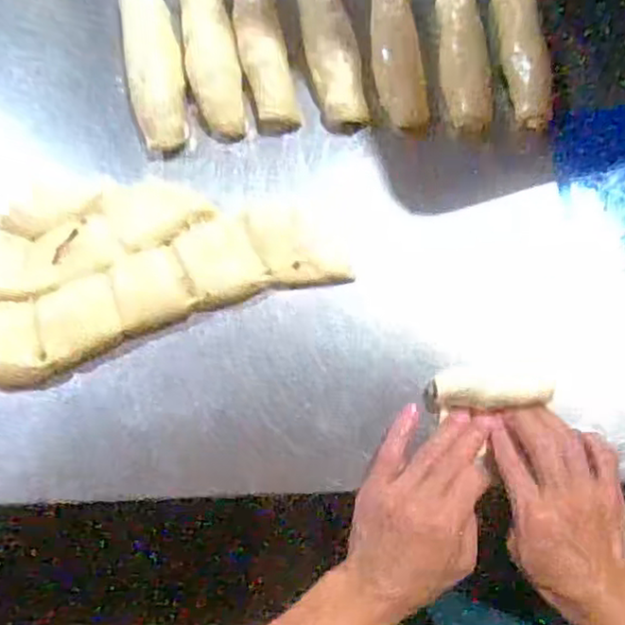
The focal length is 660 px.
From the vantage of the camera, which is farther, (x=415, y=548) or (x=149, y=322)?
(x=149, y=322)

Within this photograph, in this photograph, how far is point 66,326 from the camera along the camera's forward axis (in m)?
0.500

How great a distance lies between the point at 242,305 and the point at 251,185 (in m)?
0.086

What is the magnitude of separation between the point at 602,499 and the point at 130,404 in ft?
1.127

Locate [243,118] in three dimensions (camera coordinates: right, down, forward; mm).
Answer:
(-44, -130, 518)

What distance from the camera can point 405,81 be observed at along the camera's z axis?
0.505m

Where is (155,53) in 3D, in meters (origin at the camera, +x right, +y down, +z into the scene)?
(-0.100, -0.167, 0.517)

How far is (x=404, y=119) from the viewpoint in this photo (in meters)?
0.506

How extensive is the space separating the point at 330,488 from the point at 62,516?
197mm

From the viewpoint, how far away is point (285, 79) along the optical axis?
0.513 metres

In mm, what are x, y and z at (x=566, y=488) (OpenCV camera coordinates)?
(165, 114, 402)

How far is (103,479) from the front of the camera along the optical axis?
51.1 cm

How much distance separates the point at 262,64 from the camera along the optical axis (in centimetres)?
50.9

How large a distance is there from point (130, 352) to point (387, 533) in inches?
8.91

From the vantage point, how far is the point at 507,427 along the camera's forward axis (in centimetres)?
43.4

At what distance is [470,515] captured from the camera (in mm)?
405

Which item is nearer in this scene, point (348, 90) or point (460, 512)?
point (460, 512)

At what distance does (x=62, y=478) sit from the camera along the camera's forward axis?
51.3 centimetres

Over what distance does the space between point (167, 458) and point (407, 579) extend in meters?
0.208

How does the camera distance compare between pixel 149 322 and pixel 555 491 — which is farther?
pixel 149 322

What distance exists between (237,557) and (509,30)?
0.429 m
